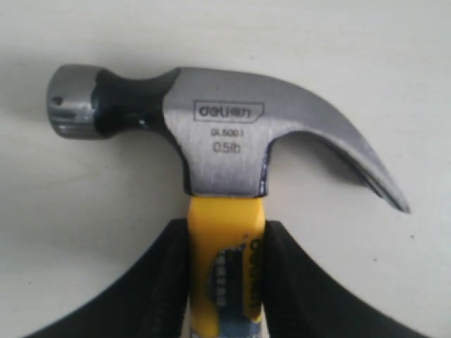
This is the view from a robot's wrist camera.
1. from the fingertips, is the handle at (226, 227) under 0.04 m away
Yes
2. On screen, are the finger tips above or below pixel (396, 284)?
In the camera image, the finger tips are above pixel (396, 284).
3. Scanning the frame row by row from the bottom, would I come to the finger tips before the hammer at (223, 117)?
Yes.
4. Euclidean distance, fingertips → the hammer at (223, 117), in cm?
The gap is 5.3 cm.
